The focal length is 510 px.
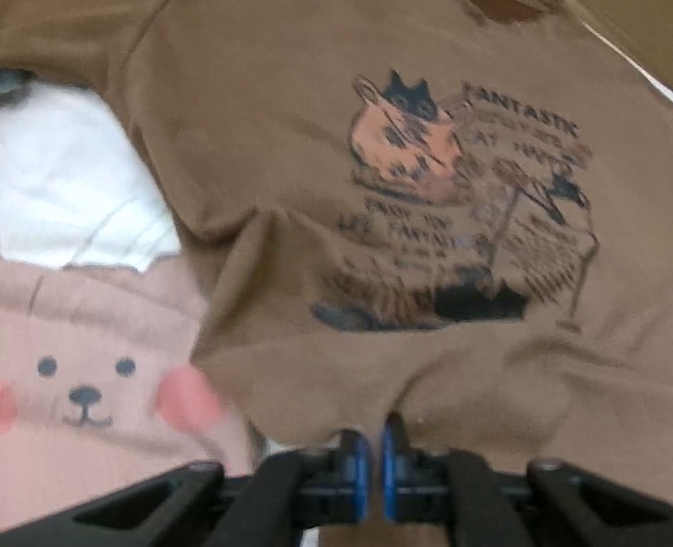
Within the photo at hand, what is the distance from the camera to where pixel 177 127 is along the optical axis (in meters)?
0.29

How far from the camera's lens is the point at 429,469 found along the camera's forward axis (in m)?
0.10

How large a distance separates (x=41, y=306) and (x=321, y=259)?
16.8 centimetres

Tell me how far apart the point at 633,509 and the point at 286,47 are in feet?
1.17

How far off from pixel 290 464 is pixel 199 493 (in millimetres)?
21

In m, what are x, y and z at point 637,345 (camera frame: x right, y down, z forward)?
(0.236, 0.055, 0.344)

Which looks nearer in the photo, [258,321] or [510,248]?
[258,321]

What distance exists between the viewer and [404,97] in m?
0.36

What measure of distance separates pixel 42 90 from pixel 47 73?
0.02 metres

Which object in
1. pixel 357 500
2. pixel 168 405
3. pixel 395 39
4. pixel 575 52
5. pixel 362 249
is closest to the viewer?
pixel 357 500

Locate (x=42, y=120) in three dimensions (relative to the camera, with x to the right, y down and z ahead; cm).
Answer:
(-19.4, -10.2, 28.1)

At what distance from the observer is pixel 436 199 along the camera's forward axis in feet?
1.12

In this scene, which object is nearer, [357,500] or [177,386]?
[357,500]

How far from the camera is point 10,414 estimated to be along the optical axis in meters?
0.23

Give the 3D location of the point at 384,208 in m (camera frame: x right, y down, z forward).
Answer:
(0.031, -0.043, 0.328)

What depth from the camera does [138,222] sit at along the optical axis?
28.4 cm

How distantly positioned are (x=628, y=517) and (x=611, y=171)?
415mm

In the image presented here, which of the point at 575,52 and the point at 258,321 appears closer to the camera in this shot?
the point at 258,321

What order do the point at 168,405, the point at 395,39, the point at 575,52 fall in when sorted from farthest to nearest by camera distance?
the point at 575,52
the point at 395,39
the point at 168,405

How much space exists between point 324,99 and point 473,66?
0.15 meters

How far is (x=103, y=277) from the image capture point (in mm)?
270

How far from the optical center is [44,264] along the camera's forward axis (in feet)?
0.86

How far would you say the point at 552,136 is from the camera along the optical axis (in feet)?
1.30
